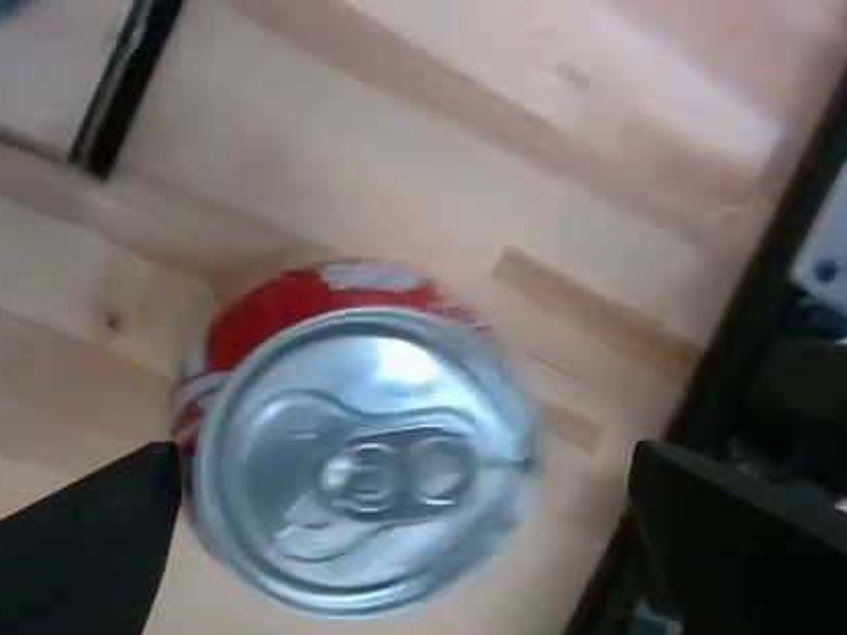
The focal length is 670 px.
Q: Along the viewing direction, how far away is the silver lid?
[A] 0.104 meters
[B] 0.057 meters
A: A
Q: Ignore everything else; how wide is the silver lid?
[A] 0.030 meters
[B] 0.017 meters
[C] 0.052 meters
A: C
